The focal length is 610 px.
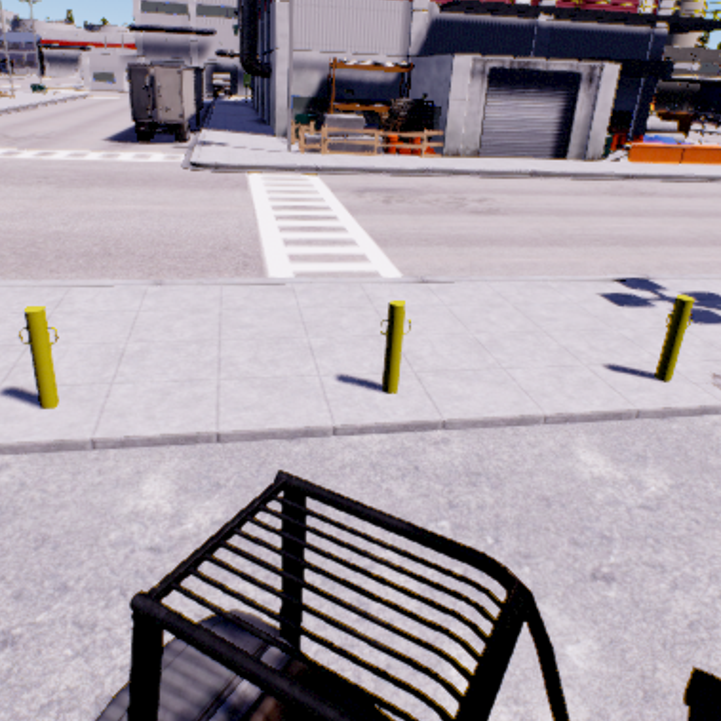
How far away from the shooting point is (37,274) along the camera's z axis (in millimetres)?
11809

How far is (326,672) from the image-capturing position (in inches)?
71.6

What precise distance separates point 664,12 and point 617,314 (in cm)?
3729

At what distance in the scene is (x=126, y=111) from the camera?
5334cm

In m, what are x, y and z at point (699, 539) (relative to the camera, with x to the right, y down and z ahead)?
(3.13, 1.64, 5.86)

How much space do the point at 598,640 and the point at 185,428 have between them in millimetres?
4400

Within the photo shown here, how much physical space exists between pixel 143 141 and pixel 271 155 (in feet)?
30.5

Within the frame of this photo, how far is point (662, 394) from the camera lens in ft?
26.8

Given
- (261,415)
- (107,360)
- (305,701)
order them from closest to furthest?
(305,701) < (261,415) < (107,360)

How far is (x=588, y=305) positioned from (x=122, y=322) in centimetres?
809

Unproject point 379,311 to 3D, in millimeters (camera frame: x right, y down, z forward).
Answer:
(309, -869, 10348)

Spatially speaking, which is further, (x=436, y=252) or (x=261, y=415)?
(x=436, y=252)

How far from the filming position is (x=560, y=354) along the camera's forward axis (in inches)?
360

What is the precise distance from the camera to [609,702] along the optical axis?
14.1ft

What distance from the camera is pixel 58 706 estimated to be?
3.99 m

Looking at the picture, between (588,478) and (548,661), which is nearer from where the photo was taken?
(548,661)

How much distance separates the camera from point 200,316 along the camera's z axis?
965cm

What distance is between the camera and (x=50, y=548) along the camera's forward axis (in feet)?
17.0

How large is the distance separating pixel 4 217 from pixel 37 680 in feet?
49.3

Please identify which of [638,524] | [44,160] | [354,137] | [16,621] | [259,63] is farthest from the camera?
[259,63]

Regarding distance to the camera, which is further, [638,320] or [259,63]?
[259,63]

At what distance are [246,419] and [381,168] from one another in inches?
843

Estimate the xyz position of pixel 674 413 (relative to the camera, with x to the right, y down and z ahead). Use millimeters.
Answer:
(3972, 651, 7912)
